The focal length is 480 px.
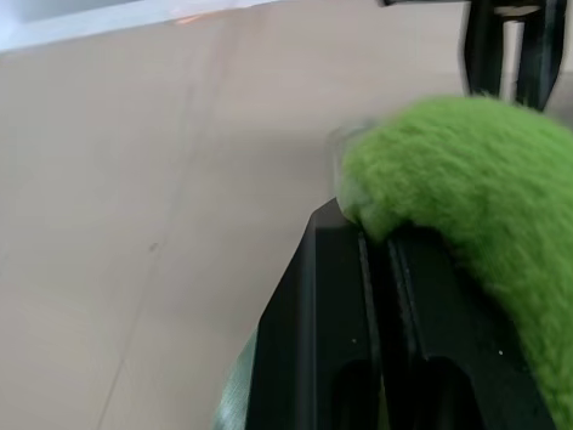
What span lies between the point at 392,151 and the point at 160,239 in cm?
31.6

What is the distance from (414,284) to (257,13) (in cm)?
58.3

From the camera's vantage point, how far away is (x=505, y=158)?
6.1cm

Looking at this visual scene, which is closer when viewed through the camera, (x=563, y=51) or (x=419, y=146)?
(x=419, y=146)

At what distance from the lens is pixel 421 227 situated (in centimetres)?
6.8

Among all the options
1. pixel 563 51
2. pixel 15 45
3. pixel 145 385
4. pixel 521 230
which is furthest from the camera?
pixel 15 45

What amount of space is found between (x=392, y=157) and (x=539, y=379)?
0.035m

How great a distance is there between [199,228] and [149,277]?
0.049 metres

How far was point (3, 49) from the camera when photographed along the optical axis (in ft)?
2.356

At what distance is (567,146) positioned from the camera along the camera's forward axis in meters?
0.063

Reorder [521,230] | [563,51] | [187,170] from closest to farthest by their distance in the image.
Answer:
[521,230] → [563,51] → [187,170]

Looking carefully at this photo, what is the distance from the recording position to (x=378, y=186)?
0.226 feet

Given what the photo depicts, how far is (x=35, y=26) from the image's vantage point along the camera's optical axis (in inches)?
29.75

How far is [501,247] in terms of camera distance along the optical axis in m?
0.061

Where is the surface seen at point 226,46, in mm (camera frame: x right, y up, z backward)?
(-67, 193, -544)

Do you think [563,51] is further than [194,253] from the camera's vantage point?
No

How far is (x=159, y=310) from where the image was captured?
0.324m

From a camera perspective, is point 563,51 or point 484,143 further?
point 563,51

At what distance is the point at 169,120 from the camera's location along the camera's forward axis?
46.8 centimetres

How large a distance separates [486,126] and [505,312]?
0.082 ft

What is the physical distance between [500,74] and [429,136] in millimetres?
122

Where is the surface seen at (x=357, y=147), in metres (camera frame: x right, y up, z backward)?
(0.011, 0.011, -0.074)

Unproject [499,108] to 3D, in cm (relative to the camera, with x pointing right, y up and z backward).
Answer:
(3.1, 1.5, -6.6)
